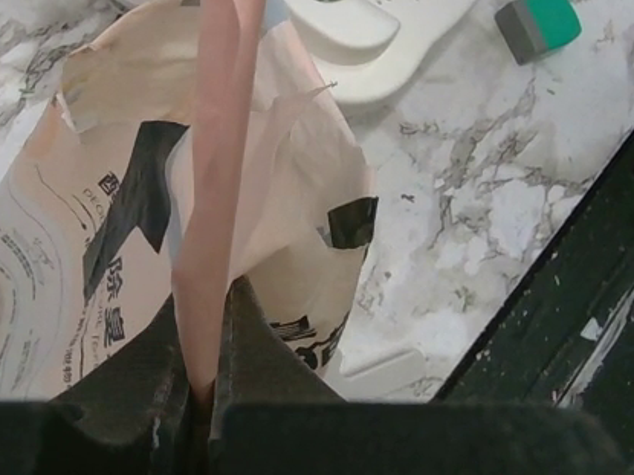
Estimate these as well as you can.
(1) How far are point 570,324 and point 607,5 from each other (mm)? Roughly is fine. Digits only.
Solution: 258
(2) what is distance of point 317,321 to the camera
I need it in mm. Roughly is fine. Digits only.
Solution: 182
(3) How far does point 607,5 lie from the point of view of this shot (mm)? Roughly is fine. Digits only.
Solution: 534
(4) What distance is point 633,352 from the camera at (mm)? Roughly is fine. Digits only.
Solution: 472
